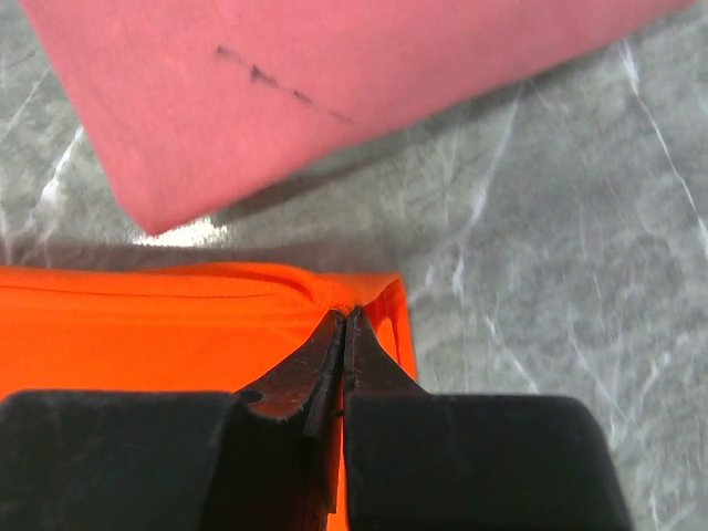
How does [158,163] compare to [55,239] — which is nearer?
[158,163]

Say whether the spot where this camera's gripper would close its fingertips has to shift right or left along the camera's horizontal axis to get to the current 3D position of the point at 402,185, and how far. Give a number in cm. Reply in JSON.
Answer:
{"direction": "right", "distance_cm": 2.6}

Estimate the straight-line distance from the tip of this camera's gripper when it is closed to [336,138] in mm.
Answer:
65

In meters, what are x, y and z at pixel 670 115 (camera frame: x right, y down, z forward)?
(0.167, -0.080, 0.232)

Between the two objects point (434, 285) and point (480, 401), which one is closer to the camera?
point (480, 401)

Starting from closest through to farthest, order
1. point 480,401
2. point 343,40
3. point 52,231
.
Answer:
1. point 480,401
2. point 343,40
3. point 52,231

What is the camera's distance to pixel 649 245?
0.789ft

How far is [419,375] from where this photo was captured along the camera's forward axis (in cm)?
24.3

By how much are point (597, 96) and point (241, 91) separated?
18.7 cm

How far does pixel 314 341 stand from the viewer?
0.108 meters

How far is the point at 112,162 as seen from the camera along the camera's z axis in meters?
0.161

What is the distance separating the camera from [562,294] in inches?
9.50

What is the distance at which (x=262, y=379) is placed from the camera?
8.5 cm

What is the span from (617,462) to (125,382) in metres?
0.287

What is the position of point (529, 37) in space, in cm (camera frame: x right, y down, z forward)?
(6.2, -8.4, 16.0)

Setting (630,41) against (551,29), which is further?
(630,41)

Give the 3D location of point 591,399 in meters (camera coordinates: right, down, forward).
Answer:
(0.132, 0.079, 0.250)

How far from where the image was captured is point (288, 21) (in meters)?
0.144

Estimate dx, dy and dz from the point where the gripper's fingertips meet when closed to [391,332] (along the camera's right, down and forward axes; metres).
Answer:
(0.020, 0.018, 0.081)

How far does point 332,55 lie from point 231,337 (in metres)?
0.150

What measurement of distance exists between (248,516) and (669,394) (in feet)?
0.952

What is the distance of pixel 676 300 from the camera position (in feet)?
0.805

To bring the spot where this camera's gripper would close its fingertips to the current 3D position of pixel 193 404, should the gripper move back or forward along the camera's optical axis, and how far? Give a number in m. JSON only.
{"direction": "back", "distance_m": 0.116}

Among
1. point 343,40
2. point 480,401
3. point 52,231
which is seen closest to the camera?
point 480,401

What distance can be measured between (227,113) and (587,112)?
18.7 centimetres

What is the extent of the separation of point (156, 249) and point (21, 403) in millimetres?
211

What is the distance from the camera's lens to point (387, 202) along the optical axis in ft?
0.756
